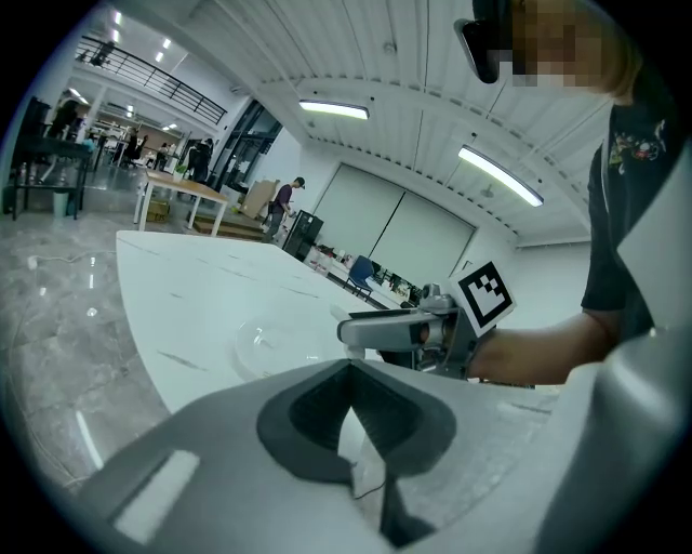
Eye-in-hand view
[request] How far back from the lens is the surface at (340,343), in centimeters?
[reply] ~36.5 cm
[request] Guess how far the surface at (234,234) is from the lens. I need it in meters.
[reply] ~2.894 m
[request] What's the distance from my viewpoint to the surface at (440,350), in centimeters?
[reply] ~15.4 cm
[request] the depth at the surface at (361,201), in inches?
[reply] ~141.7 in
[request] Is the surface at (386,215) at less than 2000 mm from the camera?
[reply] no
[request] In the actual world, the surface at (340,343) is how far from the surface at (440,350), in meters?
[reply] ~0.254 m
